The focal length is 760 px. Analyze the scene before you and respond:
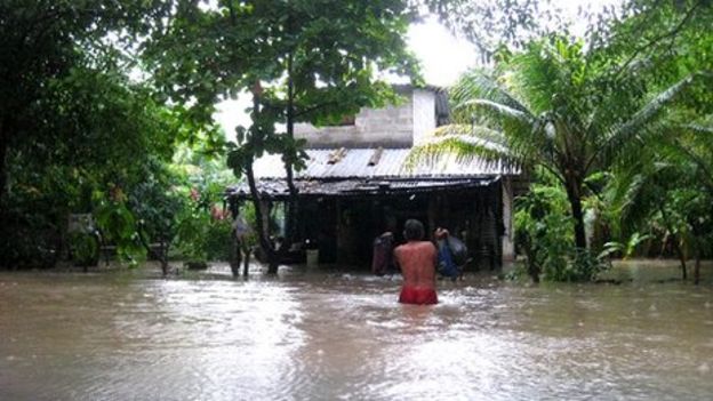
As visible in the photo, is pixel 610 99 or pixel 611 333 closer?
pixel 611 333

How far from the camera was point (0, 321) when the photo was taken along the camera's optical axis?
8383mm

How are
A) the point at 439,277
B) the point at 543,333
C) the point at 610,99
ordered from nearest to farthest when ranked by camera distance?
the point at 543,333, the point at 610,99, the point at 439,277

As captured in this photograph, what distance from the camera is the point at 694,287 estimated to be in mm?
13703

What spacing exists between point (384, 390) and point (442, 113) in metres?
21.0

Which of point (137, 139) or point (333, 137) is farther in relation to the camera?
point (333, 137)

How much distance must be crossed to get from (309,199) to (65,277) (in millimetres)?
6218

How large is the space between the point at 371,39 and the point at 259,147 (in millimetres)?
3235

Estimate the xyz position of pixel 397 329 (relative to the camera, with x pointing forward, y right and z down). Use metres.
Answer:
(7.77, 0.41, 1.32)

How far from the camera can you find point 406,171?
18.2m

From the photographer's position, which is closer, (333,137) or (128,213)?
(128,213)

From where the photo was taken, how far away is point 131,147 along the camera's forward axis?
17656 millimetres

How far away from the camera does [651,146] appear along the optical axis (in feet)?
47.6

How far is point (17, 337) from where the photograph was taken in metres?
7.16

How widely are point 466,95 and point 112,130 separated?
8072 millimetres

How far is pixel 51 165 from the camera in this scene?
62.6ft

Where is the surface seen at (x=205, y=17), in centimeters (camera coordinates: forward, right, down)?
(1499, -299, -361)

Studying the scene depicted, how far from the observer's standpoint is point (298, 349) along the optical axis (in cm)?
659

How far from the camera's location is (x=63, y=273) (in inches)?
667

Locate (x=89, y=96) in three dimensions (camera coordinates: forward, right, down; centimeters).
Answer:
(1650, -579, -226)

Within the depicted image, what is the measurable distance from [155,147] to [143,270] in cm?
323

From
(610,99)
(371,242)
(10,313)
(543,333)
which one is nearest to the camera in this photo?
(543,333)

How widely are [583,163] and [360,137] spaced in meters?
8.69
